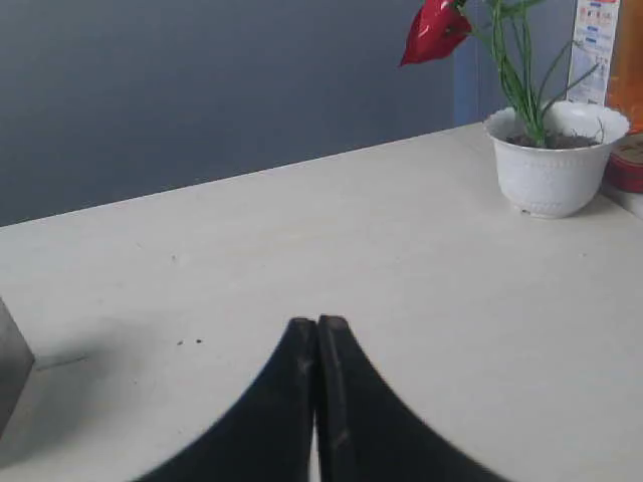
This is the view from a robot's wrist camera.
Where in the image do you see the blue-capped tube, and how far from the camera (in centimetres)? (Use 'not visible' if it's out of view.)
not visible
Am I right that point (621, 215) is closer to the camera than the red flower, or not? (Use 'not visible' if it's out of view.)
Yep.
